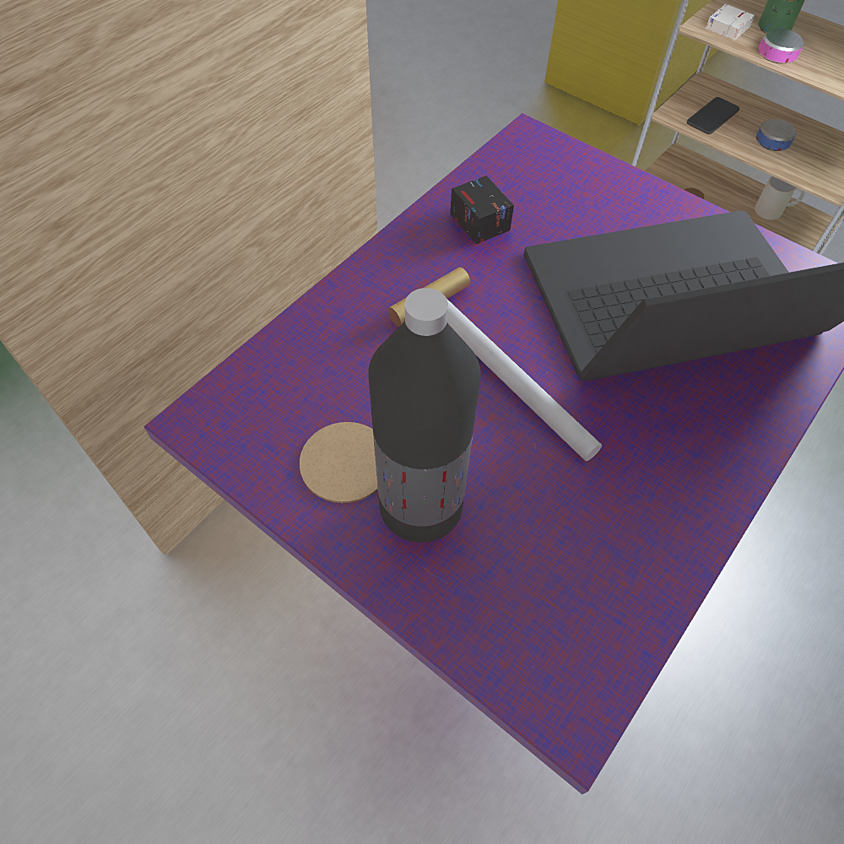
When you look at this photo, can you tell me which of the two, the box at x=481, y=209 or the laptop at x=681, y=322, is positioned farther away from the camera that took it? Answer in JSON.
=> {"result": "box"}
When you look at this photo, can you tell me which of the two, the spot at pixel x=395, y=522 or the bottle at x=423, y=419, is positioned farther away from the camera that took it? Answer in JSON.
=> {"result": "spot at pixel x=395, y=522"}
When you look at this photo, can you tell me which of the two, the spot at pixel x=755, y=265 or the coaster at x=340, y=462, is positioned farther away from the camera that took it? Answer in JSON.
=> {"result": "spot at pixel x=755, y=265"}
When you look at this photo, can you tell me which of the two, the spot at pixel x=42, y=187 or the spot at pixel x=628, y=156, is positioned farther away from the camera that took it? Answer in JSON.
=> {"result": "spot at pixel x=628, y=156"}
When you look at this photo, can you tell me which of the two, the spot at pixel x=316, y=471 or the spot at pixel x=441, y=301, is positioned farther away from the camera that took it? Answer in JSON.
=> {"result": "spot at pixel x=316, y=471"}
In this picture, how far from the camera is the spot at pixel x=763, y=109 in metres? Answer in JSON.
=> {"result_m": 1.844}
